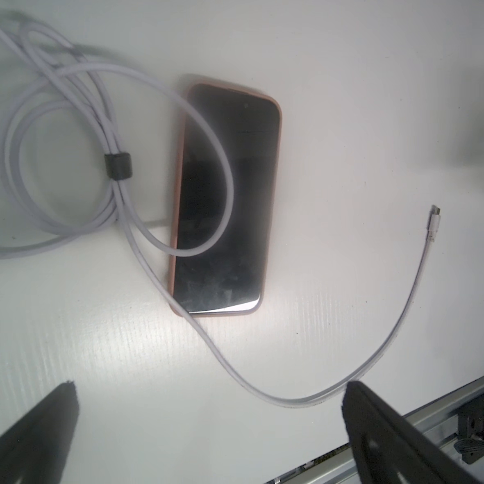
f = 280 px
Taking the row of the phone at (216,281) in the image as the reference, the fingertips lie below it.
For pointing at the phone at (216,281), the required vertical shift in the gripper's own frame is down.
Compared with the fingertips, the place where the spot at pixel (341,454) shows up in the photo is lower.
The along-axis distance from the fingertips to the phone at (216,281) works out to 10 centimetres.
